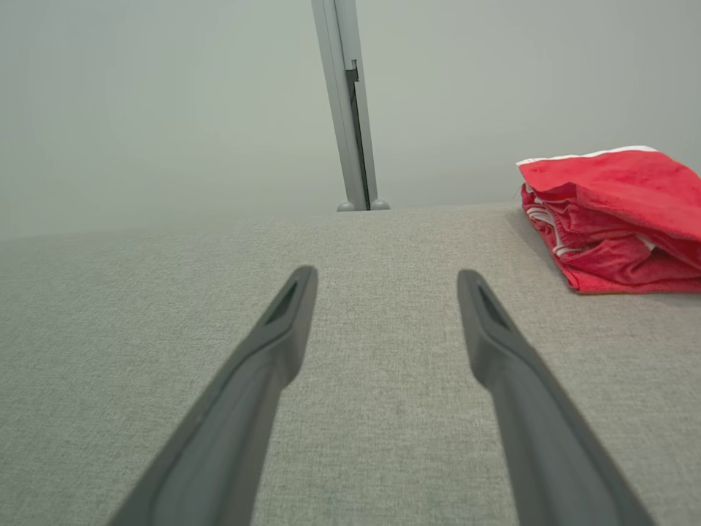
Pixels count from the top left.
<question>Estimate the distance from the camera to the garment at (656, 220). (in centimeters) Answer in a sentence.</question>
<answer>The garment at (656, 220) lies at roughly 21.5 centimeters from the camera.</answer>
<question>Tell me how far into the scene the spot at (553, 87) sits, measured from the camera. (in centimeters) Answer in a sentence.</question>
<answer>The distance from the camera to the spot at (553, 87) comes out to 55.3 centimeters.</answer>
<question>Give me the depth of the spot at (580, 440). (in centimeters) Answer in a sentence.</question>
<answer>The distance between the lens and the spot at (580, 440) is 5.7 centimeters.</answer>
<question>Estimate, in the real 3D scene, the distance from the garment at (656, 220) to the spot at (553, 87). (in centimeters) Answer in a sentence.</question>
<answer>A straight line from the garment at (656, 220) to the spot at (553, 87) would be 44.9 centimeters long.</answer>
<question>Range to the spot at (277, 176) (centimeters)? Answer in a sentence.</question>
<answer>The spot at (277, 176) appears at a camera distance of 74.0 centimeters.</answer>
<question>How far is the spot at (457, 464) to the spot at (277, 176) (centimeters)? Answer in a sentence.</question>
<answer>The estimated distance from the spot at (277, 176) to the spot at (457, 464) is 66.1 centimeters.</answer>
<question>From the camera, how far is the spot at (134, 113) (centimeters)? Answer in a sentence.</question>
<answer>The distance from the camera to the spot at (134, 113) comes out to 72.1 centimeters.</answer>
